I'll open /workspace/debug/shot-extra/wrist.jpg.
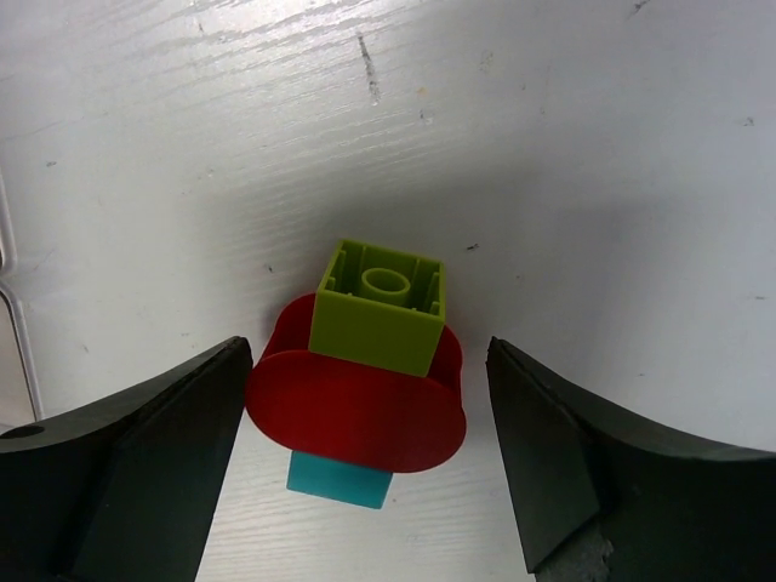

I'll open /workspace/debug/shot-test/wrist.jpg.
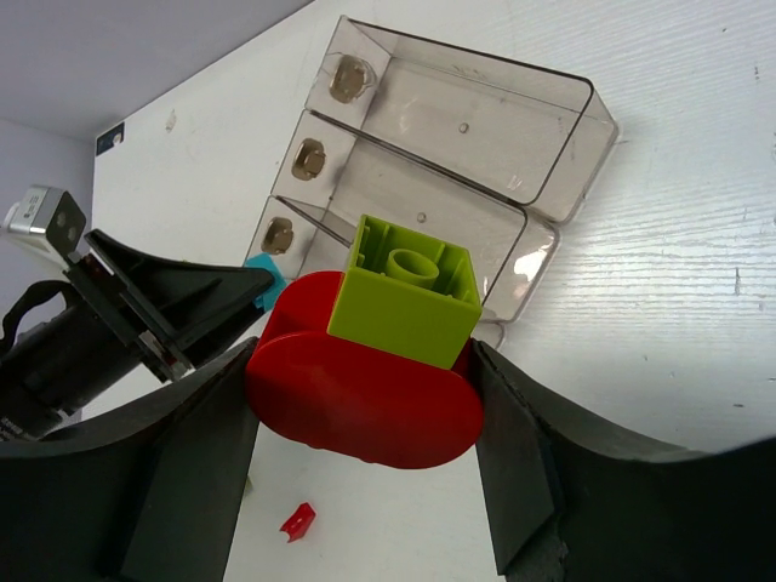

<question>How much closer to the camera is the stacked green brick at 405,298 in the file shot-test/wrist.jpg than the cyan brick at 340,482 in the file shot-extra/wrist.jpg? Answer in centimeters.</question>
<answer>4.2 cm</answer>
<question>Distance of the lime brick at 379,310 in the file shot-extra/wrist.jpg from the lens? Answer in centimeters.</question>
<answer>11.4 cm</answer>
